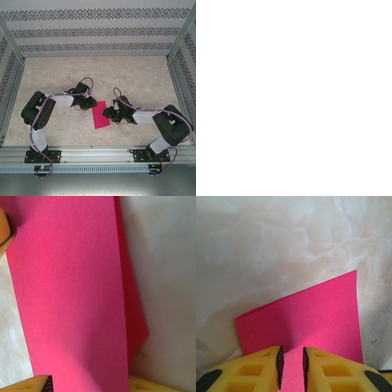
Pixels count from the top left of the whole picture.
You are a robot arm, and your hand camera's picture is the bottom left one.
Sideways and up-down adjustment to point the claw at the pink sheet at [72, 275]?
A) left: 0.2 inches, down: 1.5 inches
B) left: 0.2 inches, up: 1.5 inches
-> B)
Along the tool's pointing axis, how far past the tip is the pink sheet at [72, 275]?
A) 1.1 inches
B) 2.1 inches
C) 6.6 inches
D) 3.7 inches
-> A)
